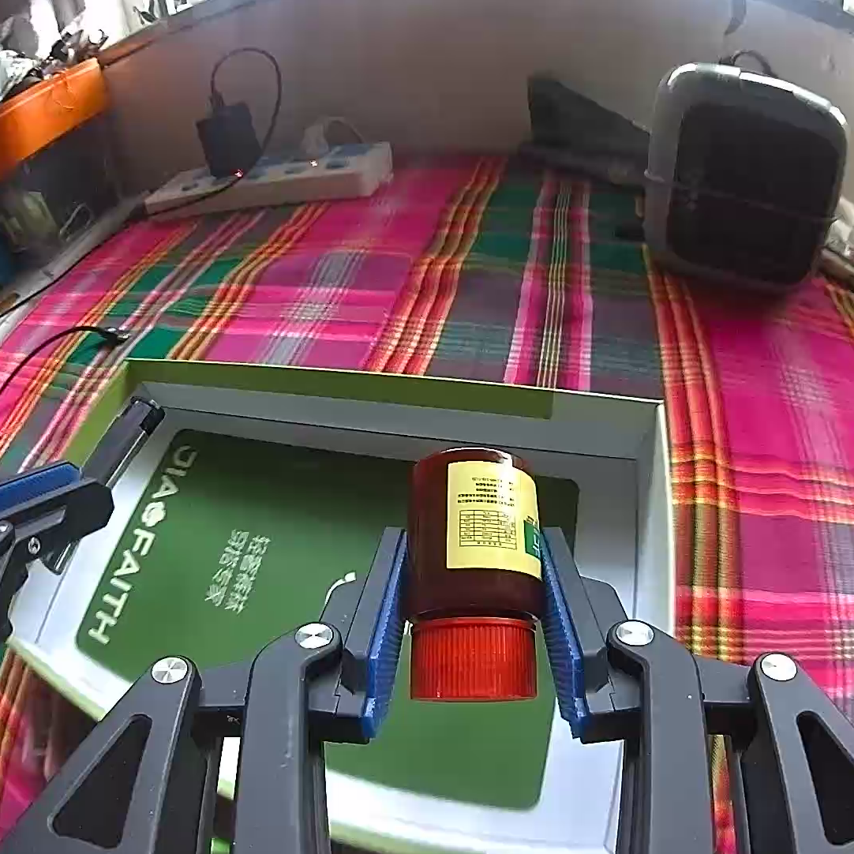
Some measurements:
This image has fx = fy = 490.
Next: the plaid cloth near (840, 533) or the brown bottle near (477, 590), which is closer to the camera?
It's the brown bottle.
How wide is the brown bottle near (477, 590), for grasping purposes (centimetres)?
That'd be about 3 cm.
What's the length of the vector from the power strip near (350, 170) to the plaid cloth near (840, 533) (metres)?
Around 0.40 m, point to point.
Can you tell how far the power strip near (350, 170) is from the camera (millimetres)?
Looks like 349 mm.
